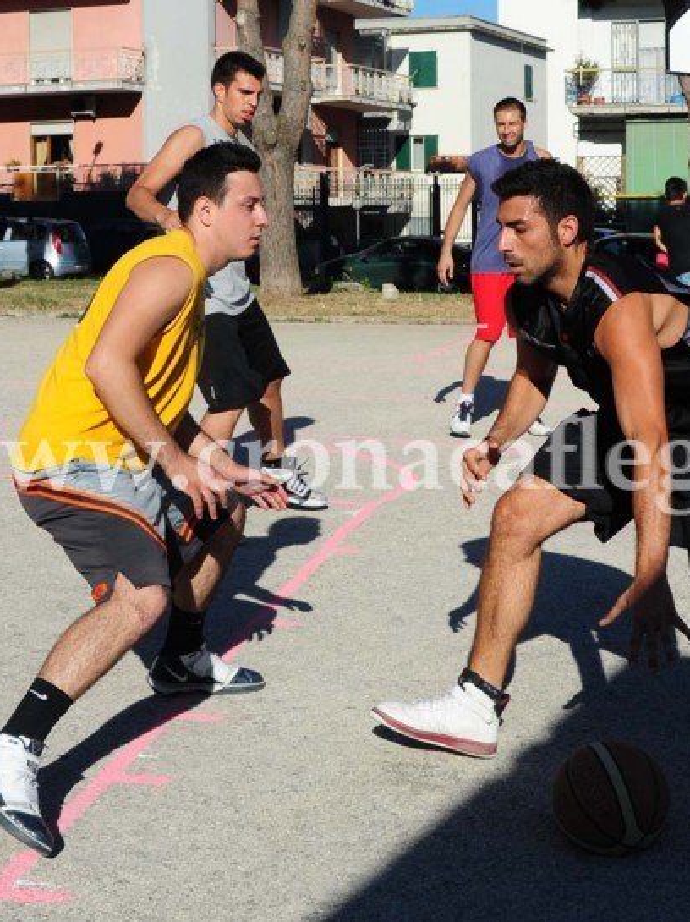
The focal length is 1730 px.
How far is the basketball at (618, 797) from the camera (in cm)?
429.7
